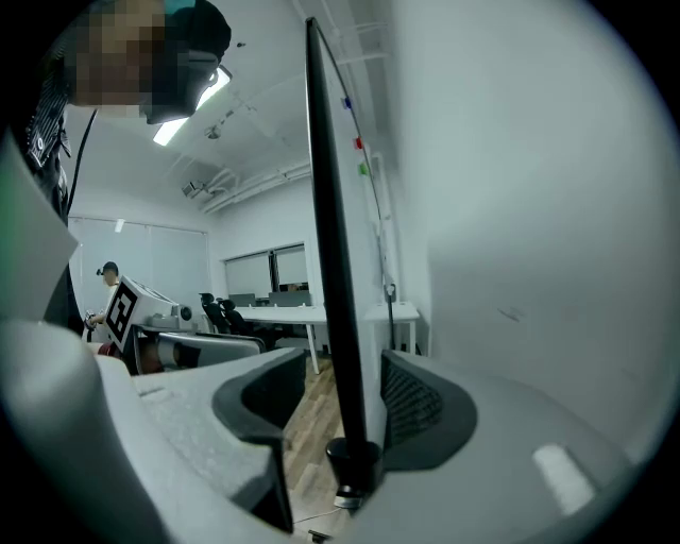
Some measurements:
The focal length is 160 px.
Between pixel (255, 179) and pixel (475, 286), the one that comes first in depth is pixel (475, 286).
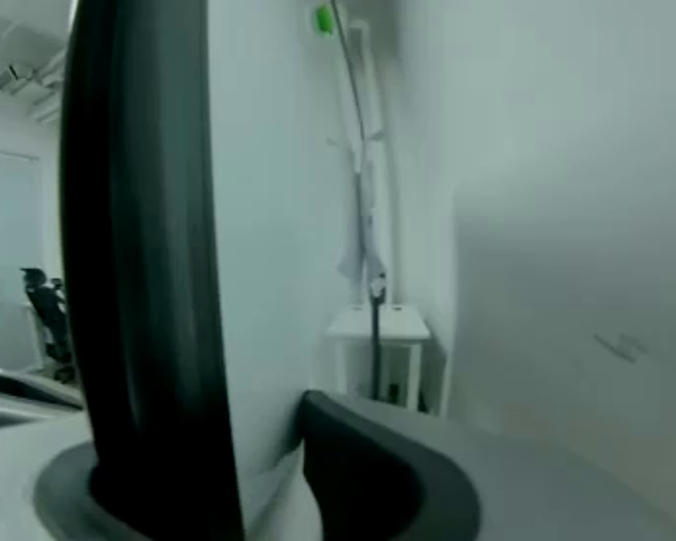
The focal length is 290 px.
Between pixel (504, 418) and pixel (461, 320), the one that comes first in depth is pixel (504, 418).
